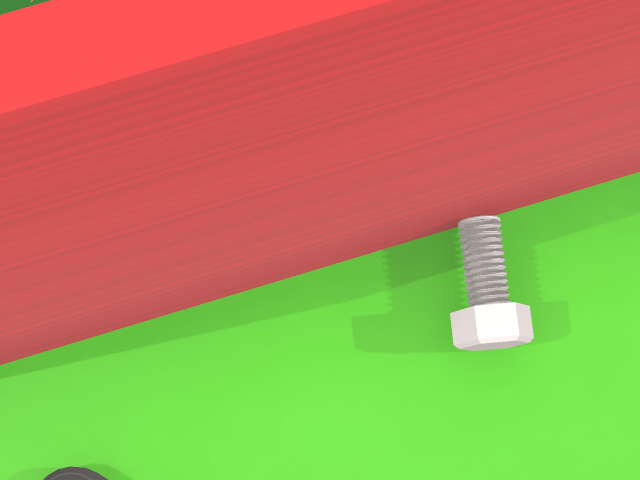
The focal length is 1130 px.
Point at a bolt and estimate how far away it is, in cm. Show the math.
Position in the image: (487, 292)
Edge pixels: (478, 216), (494, 348)
Span in pixels = √((494 − 478)² + (348 − 216)²) = 133 px
Real span ≈ 3.6 cm
Depth = focal length × real span / span in pixels = 1130 × 3.6 / 133 = 30.6 cm
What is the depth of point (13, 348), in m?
0.296
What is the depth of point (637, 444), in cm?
30.5
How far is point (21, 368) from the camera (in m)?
0.312
